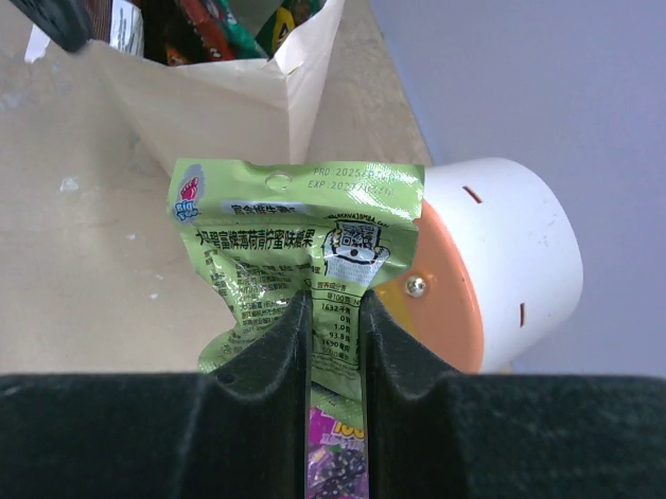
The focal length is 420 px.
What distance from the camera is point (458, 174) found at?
0.399 meters

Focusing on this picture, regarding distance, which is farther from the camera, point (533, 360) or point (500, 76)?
point (533, 360)

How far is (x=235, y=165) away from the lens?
0.139 metres

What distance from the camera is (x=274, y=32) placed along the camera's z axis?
501 mm

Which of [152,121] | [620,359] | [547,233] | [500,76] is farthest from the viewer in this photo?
[500,76]

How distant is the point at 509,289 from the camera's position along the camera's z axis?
348 mm

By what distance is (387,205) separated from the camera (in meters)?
0.121

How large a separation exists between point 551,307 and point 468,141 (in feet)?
1.122

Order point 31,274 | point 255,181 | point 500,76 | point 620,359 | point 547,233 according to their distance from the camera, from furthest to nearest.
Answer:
point 500,76 → point 620,359 → point 31,274 → point 547,233 → point 255,181

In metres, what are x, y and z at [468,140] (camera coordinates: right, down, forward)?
(0.211, -0.171, 0.647)

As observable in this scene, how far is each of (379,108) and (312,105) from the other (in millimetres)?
381

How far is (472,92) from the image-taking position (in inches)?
24.41

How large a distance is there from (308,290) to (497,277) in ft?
0.817

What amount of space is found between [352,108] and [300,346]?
24.38 inches

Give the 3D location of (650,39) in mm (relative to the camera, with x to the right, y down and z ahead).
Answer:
(332, -219, 427)

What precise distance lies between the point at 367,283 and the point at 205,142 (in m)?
0.276

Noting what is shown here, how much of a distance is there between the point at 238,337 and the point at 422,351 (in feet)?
0.285

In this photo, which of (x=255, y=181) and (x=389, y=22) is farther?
(x=389, y=22)

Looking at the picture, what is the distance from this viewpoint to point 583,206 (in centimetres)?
52.0

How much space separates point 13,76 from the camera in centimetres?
46.1

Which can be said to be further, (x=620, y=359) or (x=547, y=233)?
(x=620, y=359)

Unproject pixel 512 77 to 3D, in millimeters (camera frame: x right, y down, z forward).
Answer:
(245, -234, 562)

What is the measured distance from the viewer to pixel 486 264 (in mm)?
339
